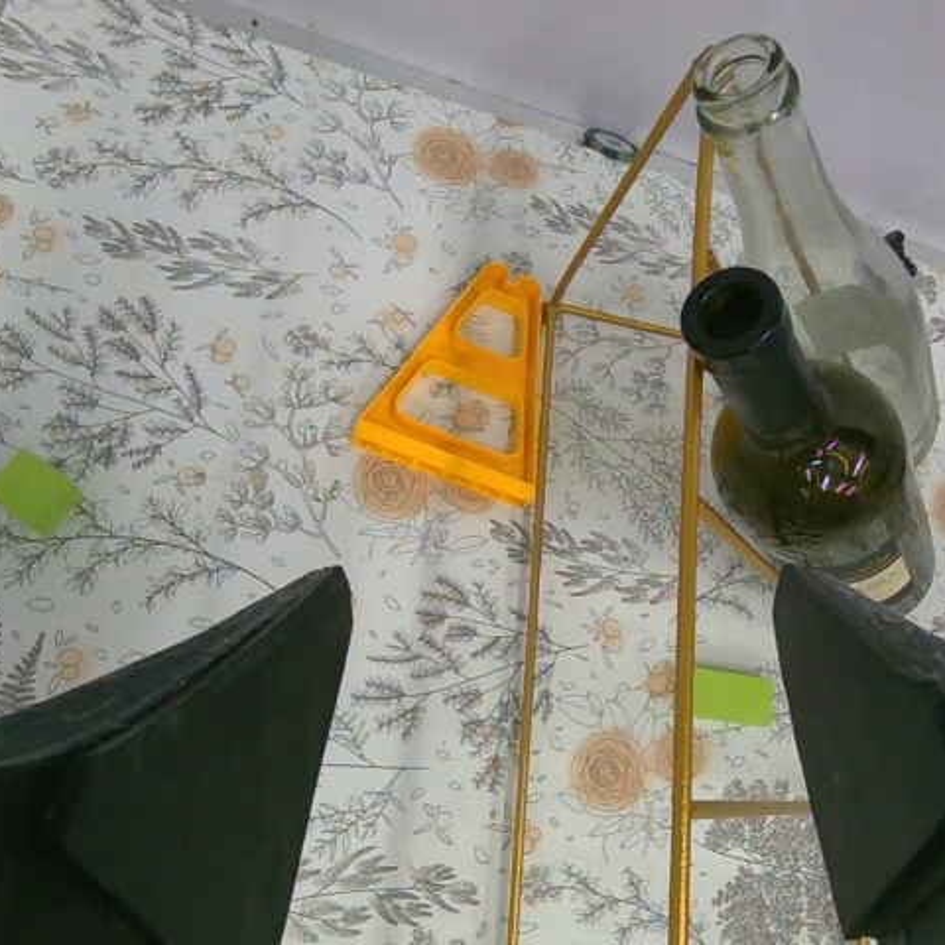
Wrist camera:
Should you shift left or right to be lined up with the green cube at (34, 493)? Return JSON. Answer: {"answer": "left"}
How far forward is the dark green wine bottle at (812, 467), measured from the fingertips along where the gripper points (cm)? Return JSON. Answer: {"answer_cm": 11.3}
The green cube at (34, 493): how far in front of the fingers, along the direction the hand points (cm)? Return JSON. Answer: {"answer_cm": 14.4}
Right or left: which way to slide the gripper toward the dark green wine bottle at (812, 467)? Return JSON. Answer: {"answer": "right"}
